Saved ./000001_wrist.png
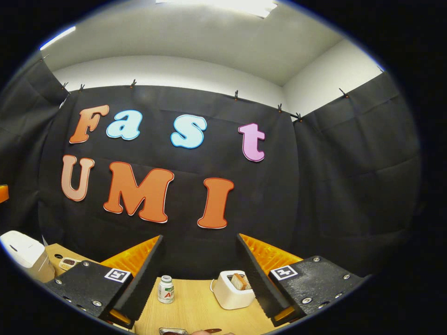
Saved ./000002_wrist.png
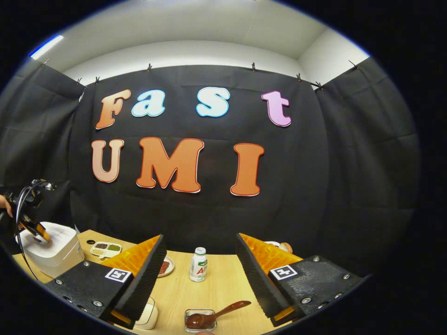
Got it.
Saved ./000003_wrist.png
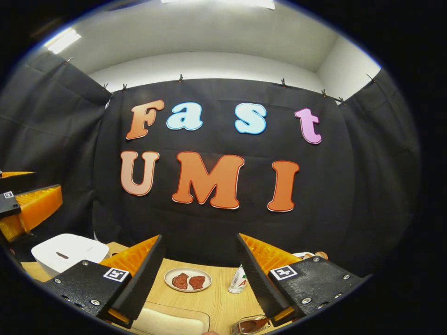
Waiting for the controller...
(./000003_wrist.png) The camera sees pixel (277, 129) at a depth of 0.829 m.
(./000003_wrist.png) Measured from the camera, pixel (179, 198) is 0.758 m away.
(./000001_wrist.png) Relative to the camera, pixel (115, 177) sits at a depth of 0.624 m.
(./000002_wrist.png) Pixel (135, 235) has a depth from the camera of 0.717 m.
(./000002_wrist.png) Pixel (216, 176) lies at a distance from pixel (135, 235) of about 0.651 m.
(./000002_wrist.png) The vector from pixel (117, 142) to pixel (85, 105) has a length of 0.614 m.
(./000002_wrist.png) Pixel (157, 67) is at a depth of 0.784 m.
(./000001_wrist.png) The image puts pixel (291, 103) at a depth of 1.924 m.
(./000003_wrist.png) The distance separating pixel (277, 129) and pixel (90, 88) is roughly 1.441 m.
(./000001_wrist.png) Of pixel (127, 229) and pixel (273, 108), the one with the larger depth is pixel (273, 108).
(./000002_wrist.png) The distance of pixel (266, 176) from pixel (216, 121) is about 0.433 m.
